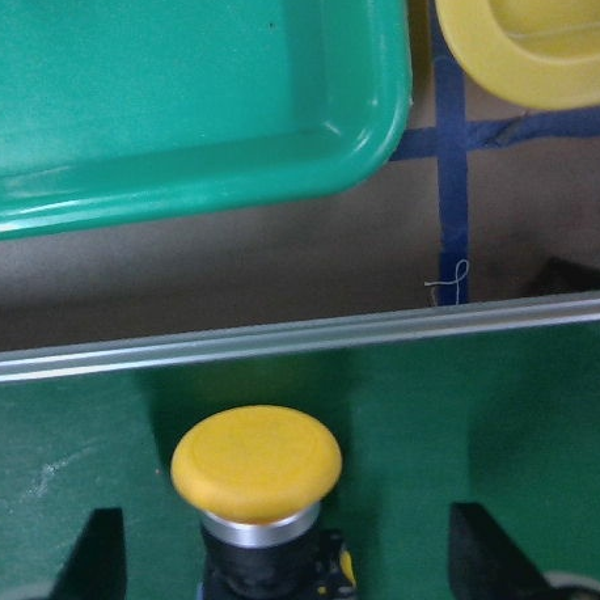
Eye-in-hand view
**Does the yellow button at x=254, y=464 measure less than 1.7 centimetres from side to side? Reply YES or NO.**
NO

